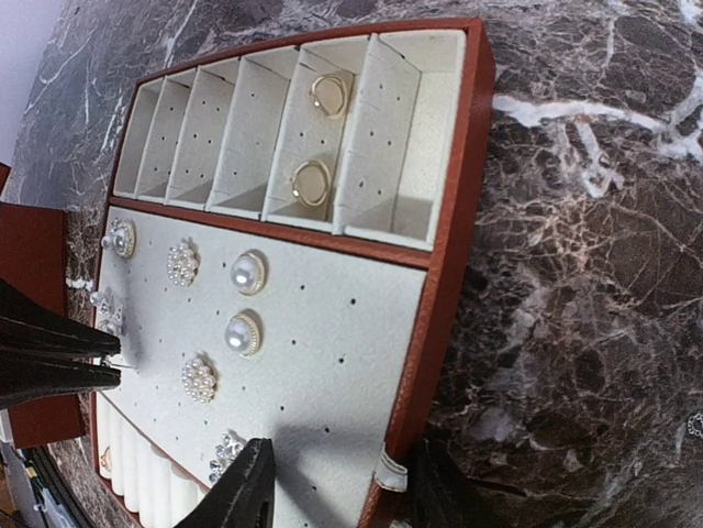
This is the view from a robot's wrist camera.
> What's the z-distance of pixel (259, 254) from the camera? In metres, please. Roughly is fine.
Around 0.10 m.
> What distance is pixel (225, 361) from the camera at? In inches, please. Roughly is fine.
4 in or so.
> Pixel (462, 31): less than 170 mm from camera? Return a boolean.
True
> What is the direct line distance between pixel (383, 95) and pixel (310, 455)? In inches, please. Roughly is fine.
Roughly 4 in.
